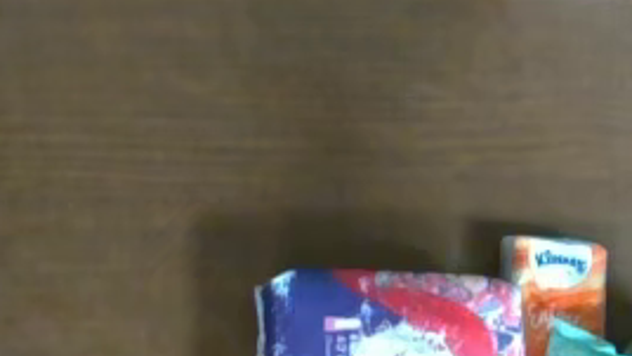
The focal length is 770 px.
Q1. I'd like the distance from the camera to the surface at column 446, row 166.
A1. 43.1 centimeters.

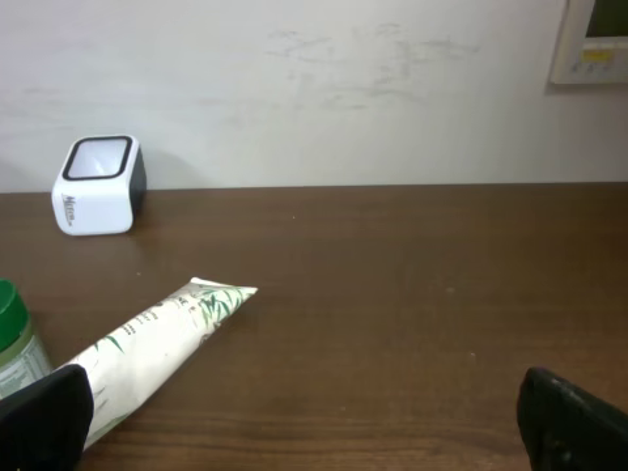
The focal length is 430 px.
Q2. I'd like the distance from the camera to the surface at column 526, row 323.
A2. 36.6 centimeters.

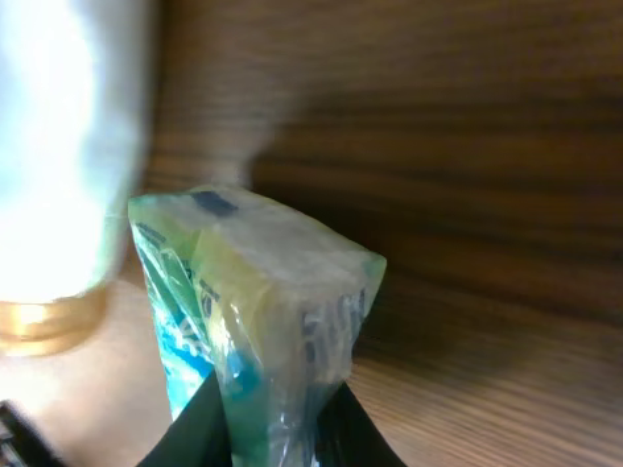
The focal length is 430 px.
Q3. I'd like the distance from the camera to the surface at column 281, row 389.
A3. 6.7 centimeters.

